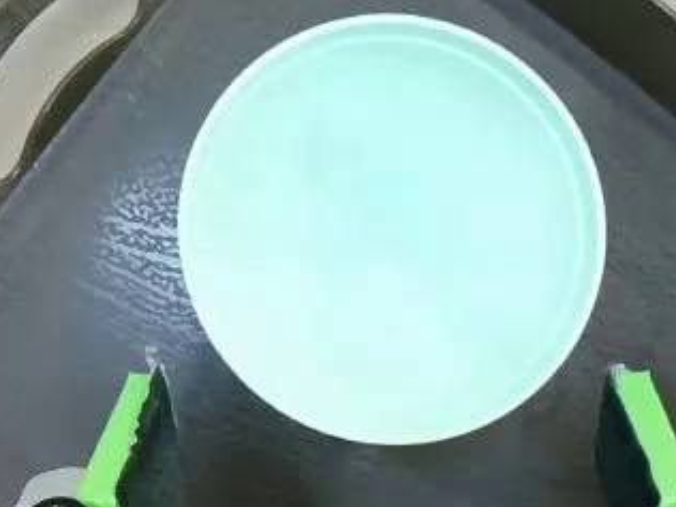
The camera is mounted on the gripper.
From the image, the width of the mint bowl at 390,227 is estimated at 11.2 cm.
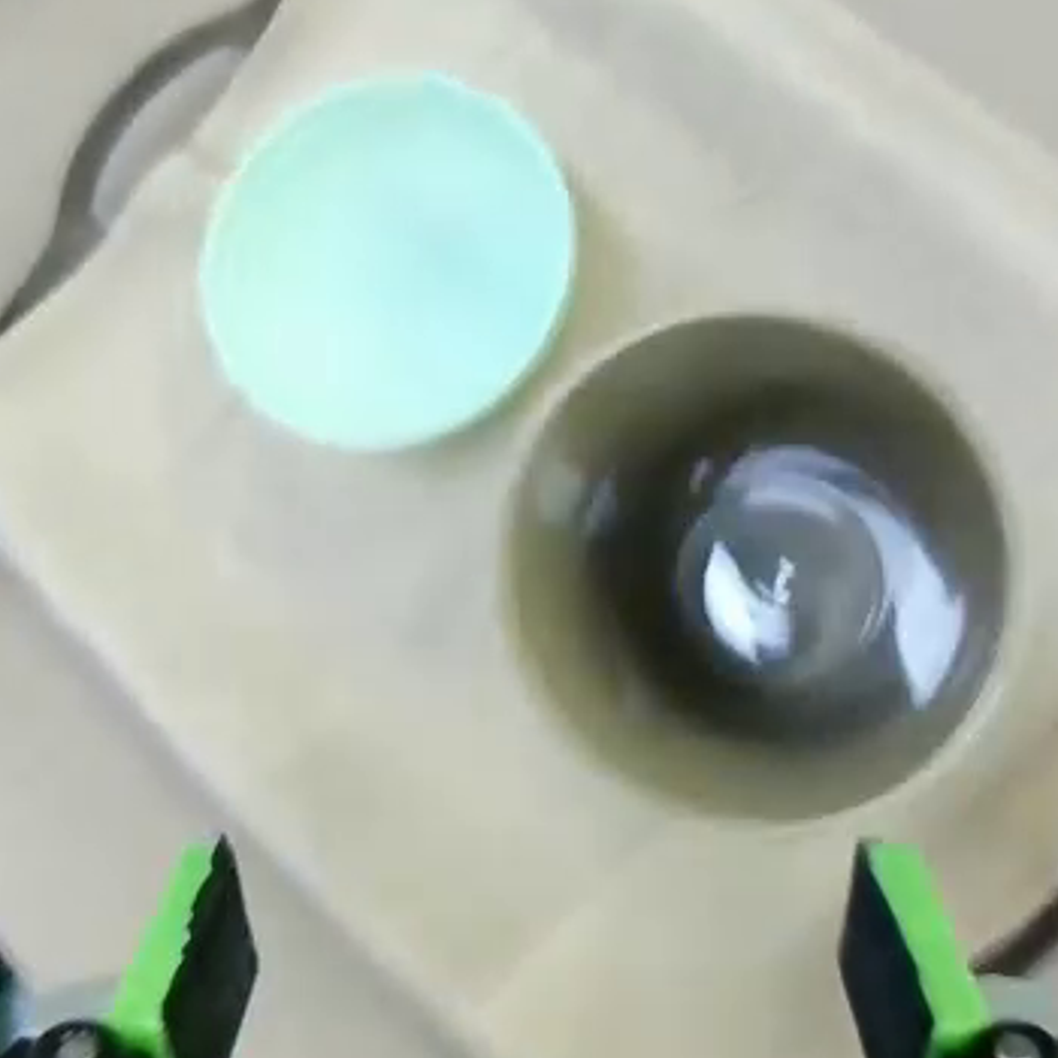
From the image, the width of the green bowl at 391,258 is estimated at 11.2 cm.
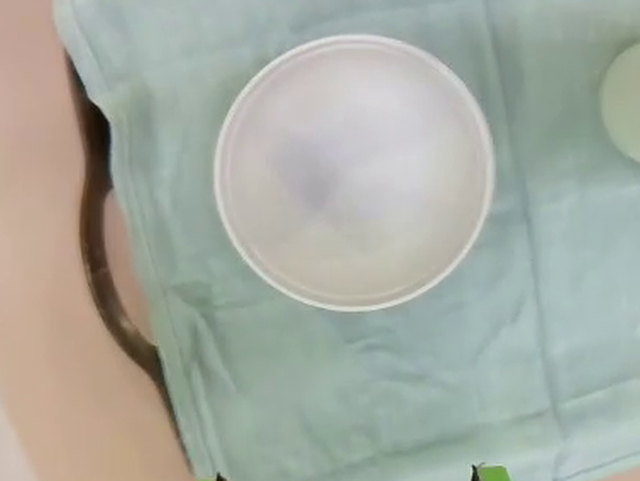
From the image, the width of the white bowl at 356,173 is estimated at 11.9 cm.
